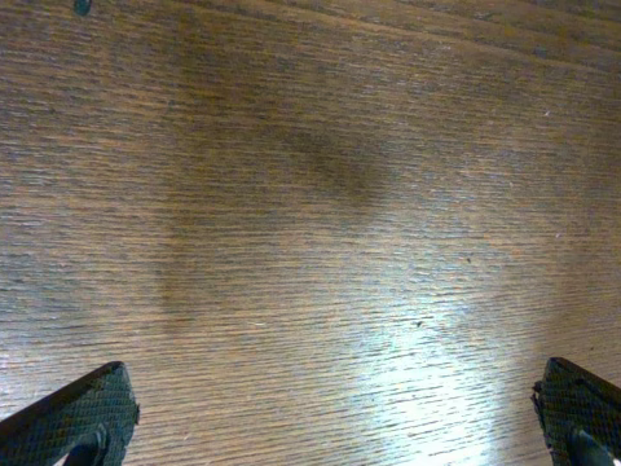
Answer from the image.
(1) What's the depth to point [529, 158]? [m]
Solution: 0.12 meters
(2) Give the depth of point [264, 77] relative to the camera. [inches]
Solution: 4 inches
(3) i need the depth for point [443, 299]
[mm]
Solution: 133 millimeters
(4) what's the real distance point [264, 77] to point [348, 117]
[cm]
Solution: 2 centimeters
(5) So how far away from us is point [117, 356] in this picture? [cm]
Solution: 12 centimeters
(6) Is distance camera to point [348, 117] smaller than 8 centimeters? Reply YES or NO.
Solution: NO
